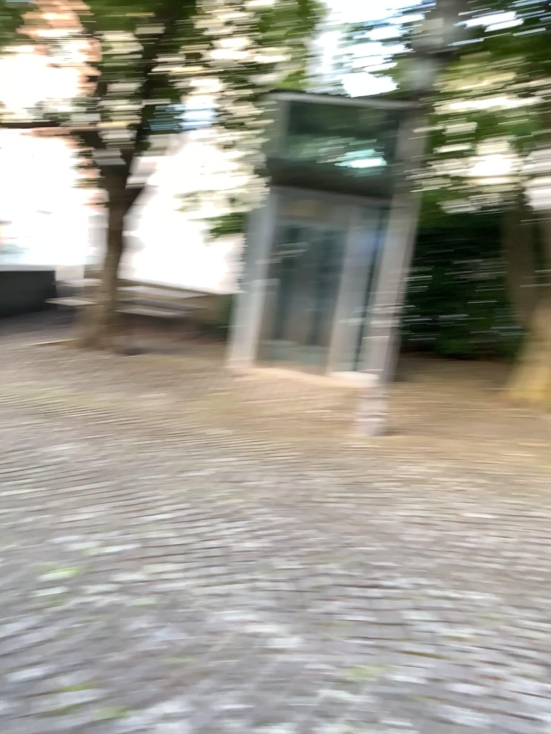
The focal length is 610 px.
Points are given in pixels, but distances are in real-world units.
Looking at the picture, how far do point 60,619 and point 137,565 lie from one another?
0.47m

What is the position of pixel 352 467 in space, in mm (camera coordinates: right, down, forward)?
(545, 753, 4219)

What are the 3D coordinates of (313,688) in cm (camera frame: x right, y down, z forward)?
(12, 102, 188)

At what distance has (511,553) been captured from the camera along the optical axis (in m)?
2.97

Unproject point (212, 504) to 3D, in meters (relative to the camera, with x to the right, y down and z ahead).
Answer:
(-0.34, 0.80, 3.33)

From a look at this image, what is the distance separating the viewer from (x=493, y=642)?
2.18m

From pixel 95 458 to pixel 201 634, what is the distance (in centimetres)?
211

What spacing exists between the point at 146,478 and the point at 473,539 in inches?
74.4

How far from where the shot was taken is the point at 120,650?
198cm

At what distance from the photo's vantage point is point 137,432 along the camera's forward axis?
466cm

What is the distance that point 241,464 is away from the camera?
13.5 ft

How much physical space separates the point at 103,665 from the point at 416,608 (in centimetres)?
119

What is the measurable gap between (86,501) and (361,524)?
1468 millimetres

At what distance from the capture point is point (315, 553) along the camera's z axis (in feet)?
9.20

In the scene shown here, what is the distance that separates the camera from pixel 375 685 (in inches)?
75.1

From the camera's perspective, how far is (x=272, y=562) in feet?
8.80

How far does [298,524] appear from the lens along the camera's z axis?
10.3 feet
